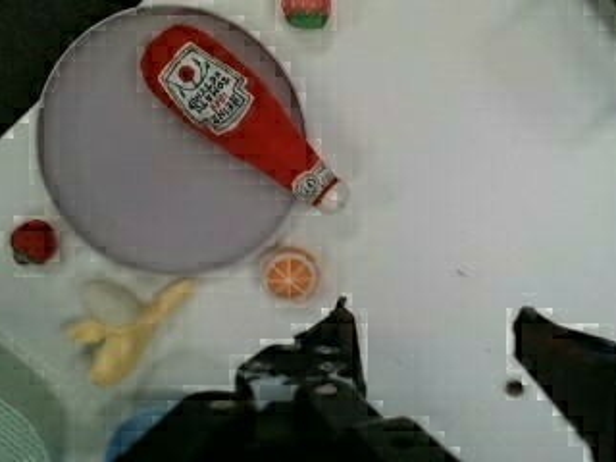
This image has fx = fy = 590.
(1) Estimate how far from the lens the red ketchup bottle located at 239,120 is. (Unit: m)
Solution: approximately 0.492 m
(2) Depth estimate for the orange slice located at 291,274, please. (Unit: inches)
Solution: approximately 21.7 in
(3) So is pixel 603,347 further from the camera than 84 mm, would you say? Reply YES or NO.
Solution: YES
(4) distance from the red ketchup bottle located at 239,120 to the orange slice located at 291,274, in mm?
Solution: approximately 150 mm
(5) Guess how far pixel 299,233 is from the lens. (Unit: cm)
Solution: approximately 55.5 cm
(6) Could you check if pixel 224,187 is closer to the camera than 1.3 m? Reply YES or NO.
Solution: YES
